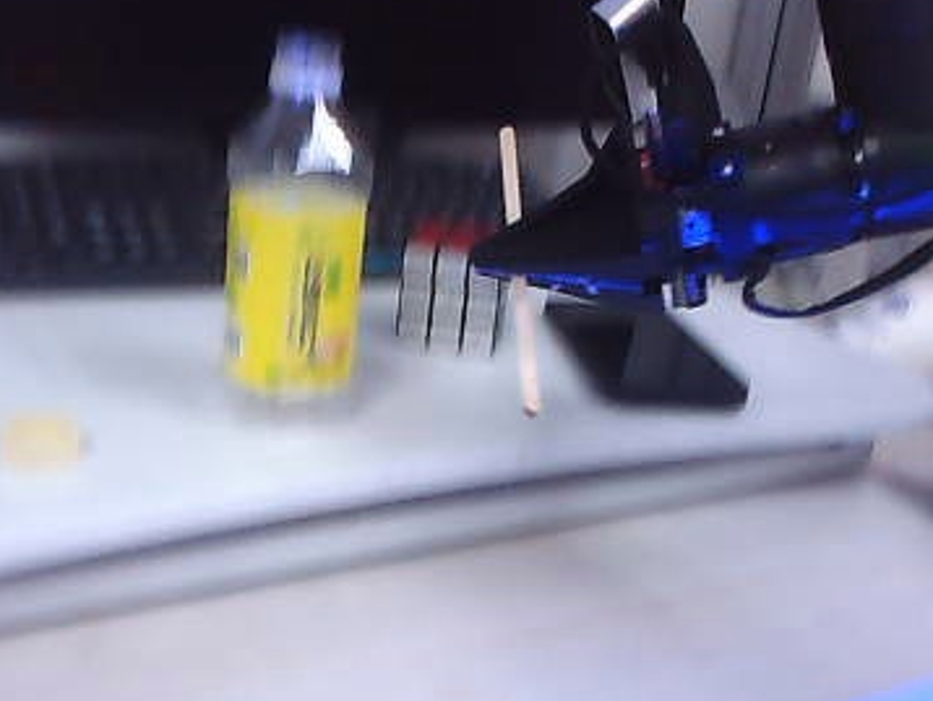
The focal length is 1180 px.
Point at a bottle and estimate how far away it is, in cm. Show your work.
Position in the image: (301, 170)
Opposite edges: (293, 403), (303, 33)
Size in the image = sqrt((303 - 293)**2 + (403 - 33)**2) = 370 px
True size ~ 16.6 cm
Distance = focal length * true size / size in the image = 1180 * 16.6 / 370 = 52.9 cm
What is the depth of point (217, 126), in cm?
82.1
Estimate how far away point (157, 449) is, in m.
0.53
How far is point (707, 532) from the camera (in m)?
0.63
